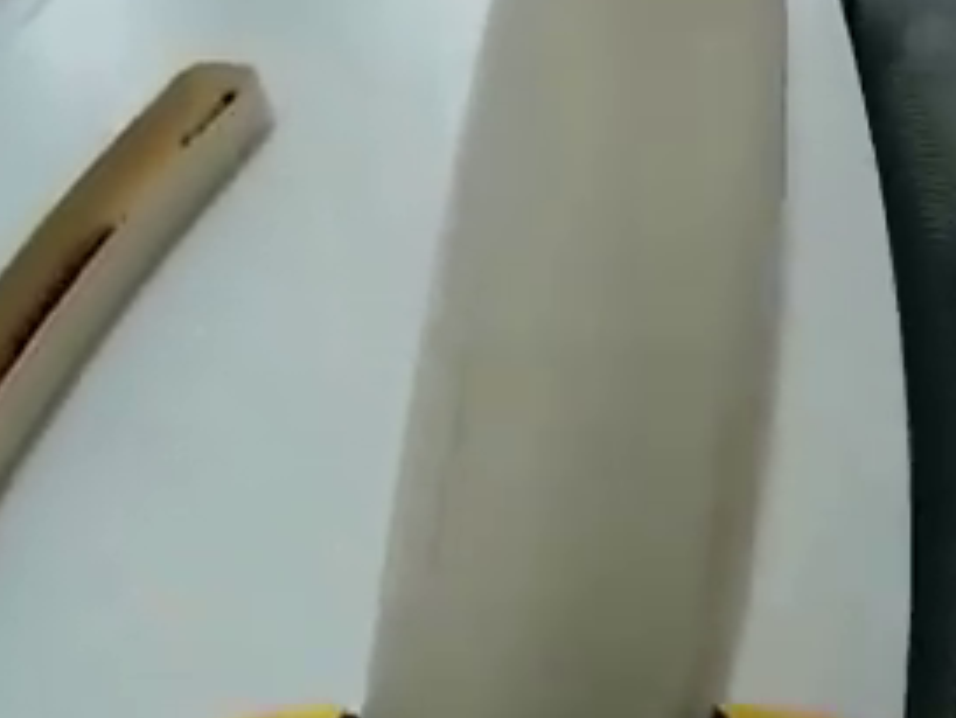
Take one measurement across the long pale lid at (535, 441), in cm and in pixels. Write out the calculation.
True size ≈ 5.6 cm
Endpoints: (408, 423), (761, 475)
Size in pixels = √((761 - 408)² + (475 - 423)²) = 357 px
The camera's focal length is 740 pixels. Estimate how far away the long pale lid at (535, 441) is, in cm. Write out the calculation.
Depth = focal length · true size / size in pixels = 740 · 5.6 / 357 = 11.6 cm
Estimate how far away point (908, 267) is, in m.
0.259
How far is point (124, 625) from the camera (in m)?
0.181
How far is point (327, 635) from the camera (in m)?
0.179
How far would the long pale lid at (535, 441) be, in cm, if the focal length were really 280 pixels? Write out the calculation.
Depth = focal length · true size / size in pixels = 280 · 5.6 / 357 = 4.4 cm
